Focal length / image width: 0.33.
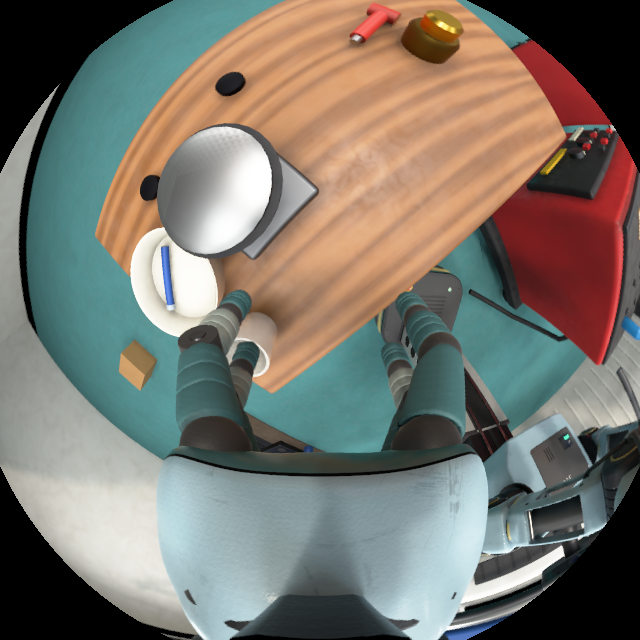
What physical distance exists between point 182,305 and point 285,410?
1.64m

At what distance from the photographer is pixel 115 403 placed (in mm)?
2115

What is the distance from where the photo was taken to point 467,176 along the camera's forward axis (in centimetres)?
22.9

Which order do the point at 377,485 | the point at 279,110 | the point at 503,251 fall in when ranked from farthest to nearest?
1. the point at 503,251
2. the point at 279,110
3. the point at 377,485

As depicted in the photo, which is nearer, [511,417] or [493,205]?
[493,205]

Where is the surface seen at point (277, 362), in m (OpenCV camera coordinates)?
(-0.085, 0.085, 0.411)

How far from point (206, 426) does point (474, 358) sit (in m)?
1.99

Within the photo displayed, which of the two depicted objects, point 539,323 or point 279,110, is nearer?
point 279,110

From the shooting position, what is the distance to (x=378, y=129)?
0.686 ft

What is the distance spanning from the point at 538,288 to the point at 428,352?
4.352 ft

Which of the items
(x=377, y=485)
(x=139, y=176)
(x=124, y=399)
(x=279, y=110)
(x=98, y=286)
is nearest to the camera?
(x=377, y=485)

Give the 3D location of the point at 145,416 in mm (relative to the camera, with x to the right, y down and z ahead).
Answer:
(-2548, 1409, 2126)

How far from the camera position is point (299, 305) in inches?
13.77

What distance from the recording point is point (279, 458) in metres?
0.04

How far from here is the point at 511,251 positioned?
78.3 cm

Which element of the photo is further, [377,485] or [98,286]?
[98,286]

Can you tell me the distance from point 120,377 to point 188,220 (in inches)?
116.75

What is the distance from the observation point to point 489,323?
4.248ft

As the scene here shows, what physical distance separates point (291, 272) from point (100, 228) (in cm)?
47.0

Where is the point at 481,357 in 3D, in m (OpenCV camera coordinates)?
(1.412, 0.328, 1.461)

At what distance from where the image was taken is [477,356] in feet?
4.77

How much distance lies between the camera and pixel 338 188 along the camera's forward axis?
259 mm

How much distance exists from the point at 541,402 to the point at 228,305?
15.240 ft
